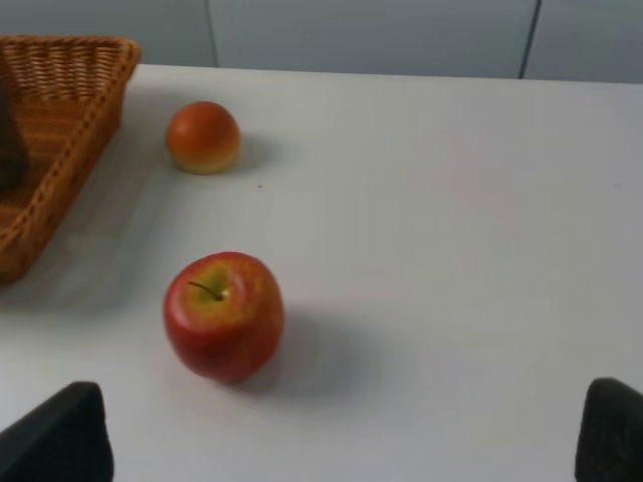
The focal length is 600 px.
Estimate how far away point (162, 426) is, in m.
0.39
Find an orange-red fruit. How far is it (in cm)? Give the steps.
Position in the image: (204, 136)
Opposite edges: (187, 105), (219, 171)
Size in the image = √((219 - 187)² + (171 - 105)²) = 73 px
True size ≈ 6.4 cm
Depth = focal length × true size / size in the image = 600 × 6.4 / 73 = 52.6 cm
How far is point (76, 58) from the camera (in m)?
0.60
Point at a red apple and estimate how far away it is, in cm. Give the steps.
Position in the image: (224, 306)
Opposite edges: (198, 260), (253, 372)
Size in the image = √((253 - 198)² + (372 - 260)²) = 125 px
True size ≈ 8.0 cm
Depth = focal length × true size / size in the image = 600 × 8.0 / 125 = 38.4 cm
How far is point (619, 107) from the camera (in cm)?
60.2
